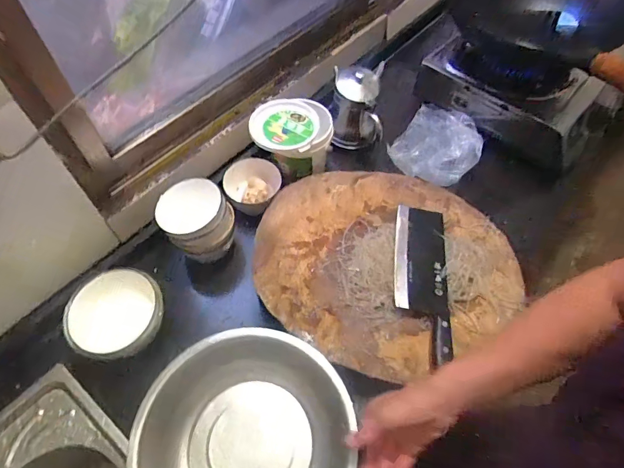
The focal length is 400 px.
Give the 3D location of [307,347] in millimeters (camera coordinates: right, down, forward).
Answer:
(-7, 163, 577)

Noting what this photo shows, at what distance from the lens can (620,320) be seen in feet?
1.277

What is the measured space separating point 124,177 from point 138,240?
11.9 centimetres

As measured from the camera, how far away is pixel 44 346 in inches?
25.34

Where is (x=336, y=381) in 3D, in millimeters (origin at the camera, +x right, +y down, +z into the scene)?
(34, 203, 550)

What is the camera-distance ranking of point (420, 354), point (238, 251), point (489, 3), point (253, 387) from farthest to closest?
point (489, 3) → point (238, 251) → point (253, 387) → point (420, 354)

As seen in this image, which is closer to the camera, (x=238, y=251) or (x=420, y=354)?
(x=420, y=354)

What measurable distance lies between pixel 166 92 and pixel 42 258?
1.449 ft

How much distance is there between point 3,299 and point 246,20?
2.435ft

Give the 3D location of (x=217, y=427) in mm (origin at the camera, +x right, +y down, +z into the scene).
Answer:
(-139, 285, 591)

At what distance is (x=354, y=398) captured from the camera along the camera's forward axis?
20.99 inches

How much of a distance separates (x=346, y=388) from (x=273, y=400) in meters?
0.144

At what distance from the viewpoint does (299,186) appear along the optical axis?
2.441 feet

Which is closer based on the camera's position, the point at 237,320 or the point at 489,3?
the point at 237,320

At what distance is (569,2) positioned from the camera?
875 millimetres

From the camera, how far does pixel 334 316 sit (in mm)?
601

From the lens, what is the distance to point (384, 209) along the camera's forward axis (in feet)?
2.323

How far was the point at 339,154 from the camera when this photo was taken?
88.4cm

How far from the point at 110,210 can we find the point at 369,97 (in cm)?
51.6

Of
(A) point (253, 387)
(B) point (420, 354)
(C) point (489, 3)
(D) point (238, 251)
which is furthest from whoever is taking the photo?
(C) point (489, 3)

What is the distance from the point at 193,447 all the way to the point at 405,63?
3.131 feet

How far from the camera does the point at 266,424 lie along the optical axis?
61.0 cm

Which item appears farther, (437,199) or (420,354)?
(437,199)
